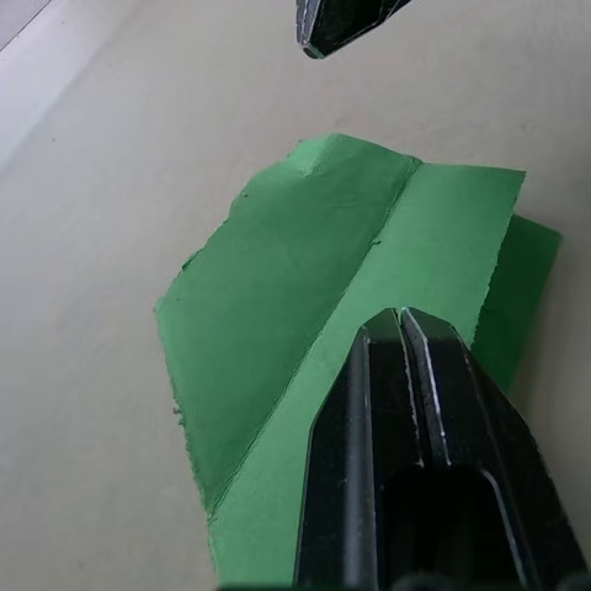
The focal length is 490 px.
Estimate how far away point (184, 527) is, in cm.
10.6
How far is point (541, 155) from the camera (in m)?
0.159
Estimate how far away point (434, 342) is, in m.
0.074
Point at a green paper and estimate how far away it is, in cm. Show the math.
Pixel: (355, 228)
Edges: (190, 454), (502, 170)
Size in pixels = √((502 − 190)² + (454 − 170)²) = 422 px
Actual size ≈ 10.4 cm
Depth = focal length × actual size ÷ size in pixels = 490 × 10.4 ÷ 422 = 12.1 cm
